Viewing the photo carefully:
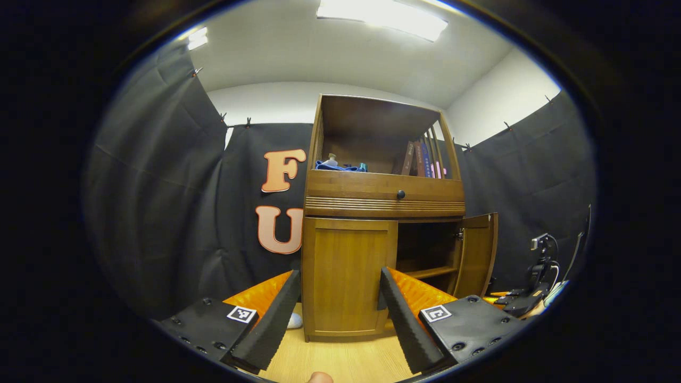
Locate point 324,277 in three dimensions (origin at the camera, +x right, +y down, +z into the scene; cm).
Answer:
(-4.2, 27.7, 43.6)

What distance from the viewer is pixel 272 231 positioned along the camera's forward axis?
36.86 inches

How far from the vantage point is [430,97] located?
2.12 m

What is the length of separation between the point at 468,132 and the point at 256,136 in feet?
8.32

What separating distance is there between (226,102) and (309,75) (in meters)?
1.45

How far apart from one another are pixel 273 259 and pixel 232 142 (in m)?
0.95

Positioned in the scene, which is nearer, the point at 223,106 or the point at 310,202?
the point at 310,202

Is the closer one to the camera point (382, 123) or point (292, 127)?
point (382, 123)

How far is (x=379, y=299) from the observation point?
0.41 metres

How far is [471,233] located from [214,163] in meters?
1.32

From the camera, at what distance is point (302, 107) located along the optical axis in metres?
2.03

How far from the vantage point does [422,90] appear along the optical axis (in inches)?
79.54

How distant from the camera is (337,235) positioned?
0.46 meters

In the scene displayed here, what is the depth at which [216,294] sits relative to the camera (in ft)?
1.98

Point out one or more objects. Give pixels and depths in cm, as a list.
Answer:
- cabinet (380,196): 49.7 cm

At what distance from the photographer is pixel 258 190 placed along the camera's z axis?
0.97 metres

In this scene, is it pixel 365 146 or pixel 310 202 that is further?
pixel 365 146

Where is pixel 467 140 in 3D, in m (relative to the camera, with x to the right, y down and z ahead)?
(1.780, -0.841, 1.753)
